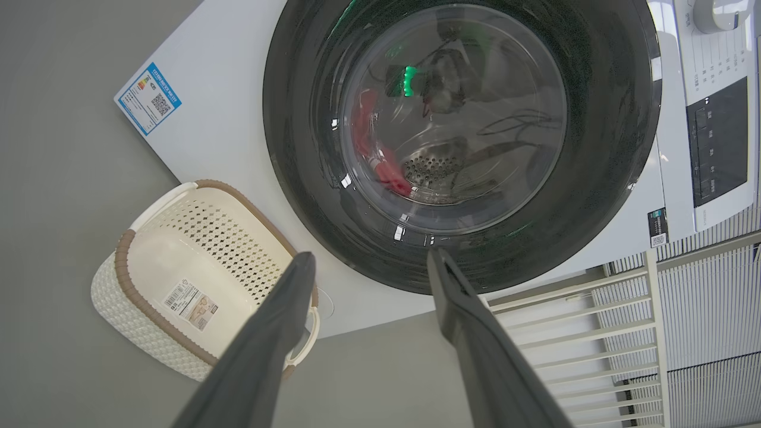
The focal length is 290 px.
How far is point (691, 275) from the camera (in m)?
1.135
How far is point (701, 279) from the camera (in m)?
1.132
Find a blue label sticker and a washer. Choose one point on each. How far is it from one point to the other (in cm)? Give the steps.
Blue label sticker: at (149, 100), depth ≈ 40.2 cm
Washer: at (487, 128), depth ≈ 39.5 cm
Offset across the image ≈ 47.6 cm
Depth offset = 40.2 - 39.5 = 0.7 cm
Total distance = √(offset across the image² + depth offset²) = √(47.6² + 0.7²) = 47.6 cm
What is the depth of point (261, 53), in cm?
34.7
